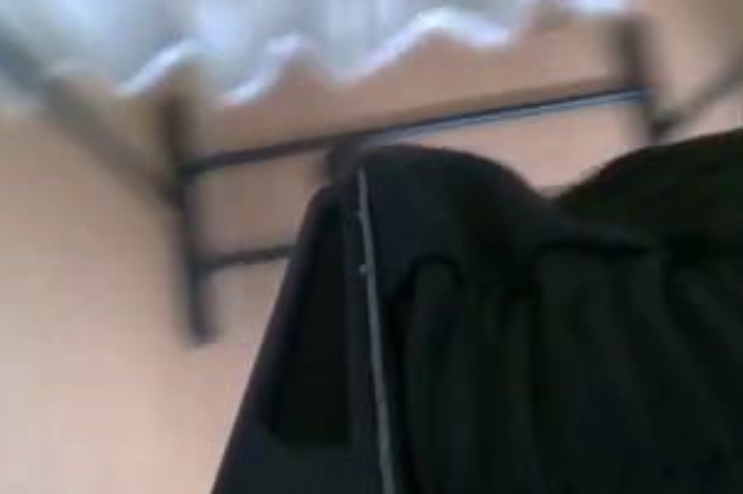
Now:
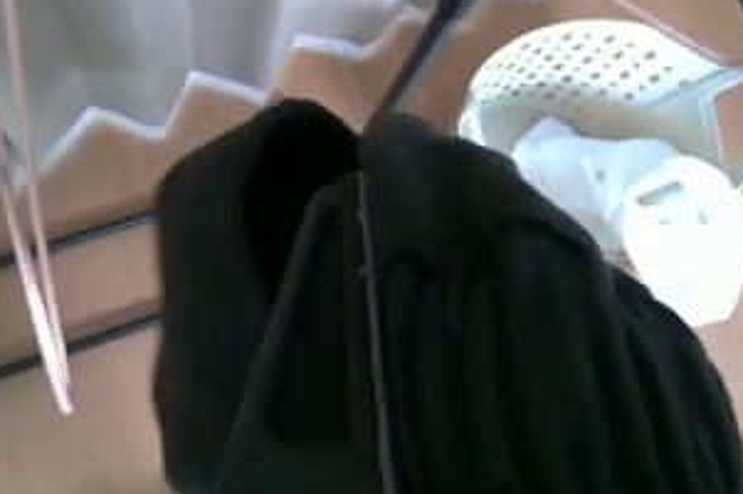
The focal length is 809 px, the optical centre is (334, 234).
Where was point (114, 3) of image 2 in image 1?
out of view
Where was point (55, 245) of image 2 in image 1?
[380, 136]
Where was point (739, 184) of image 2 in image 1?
out of view
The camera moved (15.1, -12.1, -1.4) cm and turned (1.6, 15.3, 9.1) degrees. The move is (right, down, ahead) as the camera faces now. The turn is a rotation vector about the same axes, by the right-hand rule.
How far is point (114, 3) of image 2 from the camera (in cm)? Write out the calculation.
Same point in image 1: out of view, so can't triangulate
Depth by eye ≈ 94.3 cm
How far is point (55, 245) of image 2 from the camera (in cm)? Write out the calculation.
Same point in image 1: (380, 136)
Lens distortion: small
With the camera's turn undone = (380, 136) rotated by (-1.6, -15.3, -9.1) degrees = (148, 168)
Shift in x = 148 − 55 = 93 px
Pixels from centre = 148 − 334 = -186 px
Depth = (focal length × move right − pixels from centre × move ahead) / shift = (809 × 15.1 − (-186) × (-1.4)) / 93 = (12215.9 − 260.4) / 93 = 11955.5 / 93 = 128.6 cm
